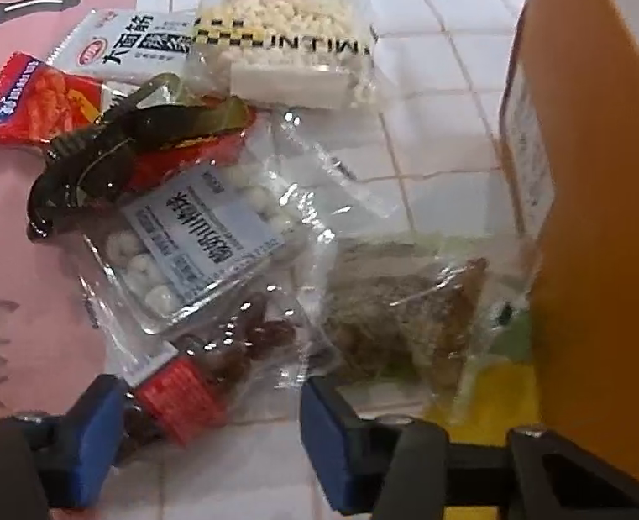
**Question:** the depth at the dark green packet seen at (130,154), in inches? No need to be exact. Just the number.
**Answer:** 9

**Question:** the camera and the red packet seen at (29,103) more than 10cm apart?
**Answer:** Yes.

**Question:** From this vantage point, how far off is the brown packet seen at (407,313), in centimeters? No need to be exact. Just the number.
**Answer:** 19

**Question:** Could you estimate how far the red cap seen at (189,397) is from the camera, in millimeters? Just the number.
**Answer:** 180

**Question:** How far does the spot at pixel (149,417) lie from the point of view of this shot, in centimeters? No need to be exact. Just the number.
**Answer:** 18

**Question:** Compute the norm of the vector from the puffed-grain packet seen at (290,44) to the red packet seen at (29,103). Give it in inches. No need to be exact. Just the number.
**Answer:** 5

